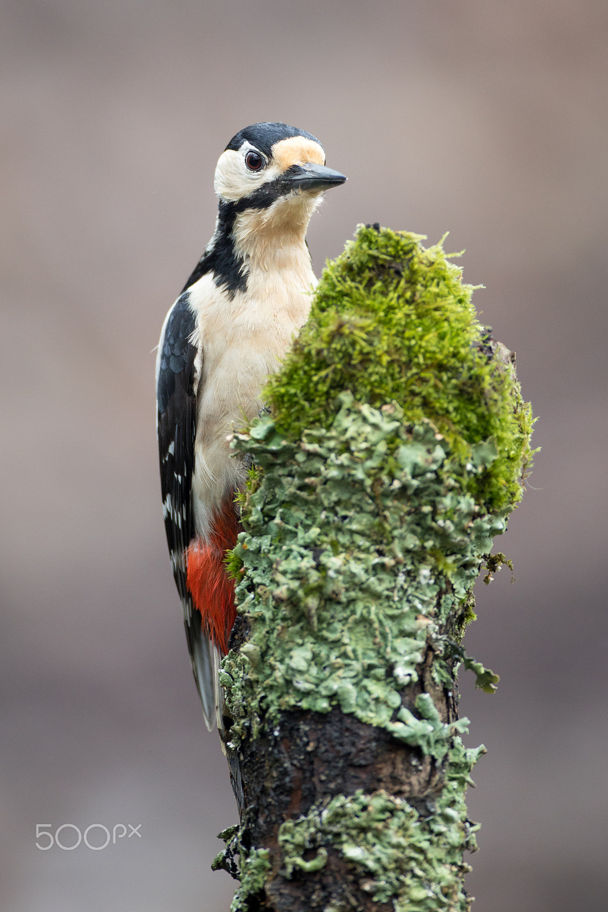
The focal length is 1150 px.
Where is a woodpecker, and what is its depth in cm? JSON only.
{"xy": [229, 365], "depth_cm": 32.6}
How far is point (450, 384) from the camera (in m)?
0.24
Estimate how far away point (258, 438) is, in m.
0.24
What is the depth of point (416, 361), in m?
0.24
